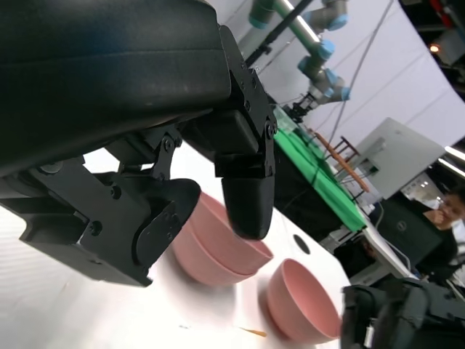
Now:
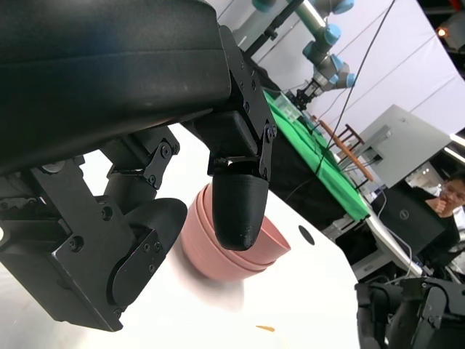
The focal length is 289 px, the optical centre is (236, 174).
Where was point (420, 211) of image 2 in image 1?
[418, 223]
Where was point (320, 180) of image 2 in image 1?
[316, 191]
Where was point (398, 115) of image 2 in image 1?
[393, 128]
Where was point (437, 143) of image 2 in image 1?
[430, 154]
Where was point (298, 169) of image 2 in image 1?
[294, 180]
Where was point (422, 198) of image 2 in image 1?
[420, 211]
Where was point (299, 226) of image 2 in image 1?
[294, 235]
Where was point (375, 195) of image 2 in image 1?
[373, 207]
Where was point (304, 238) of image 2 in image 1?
[299, 247]
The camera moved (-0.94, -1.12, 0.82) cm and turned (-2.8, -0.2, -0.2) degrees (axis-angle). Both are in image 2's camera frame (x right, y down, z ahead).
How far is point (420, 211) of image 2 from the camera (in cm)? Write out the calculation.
Same point in image 1: (418, 223)
Lens distortion: small
Without the rotation = (418, 223) rotated by (2.8, 0.2, 0.2) degrees = (418, 209)
Disparity in x = 418 - 420 = -2 px, too small to triangulate
Depth by eye: about 148.8 cm
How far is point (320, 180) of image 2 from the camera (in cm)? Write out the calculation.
Same point in image 1: (316, 191)
Lens distortion: small
Without the rotation = (316, 191) rotated by (2.8, 0.2, 0.2) degrees = (317, 177)
Disparity in x = 317 - 320 = -3 px, too small to triangulate
Depth by eye: about 110.8 cm
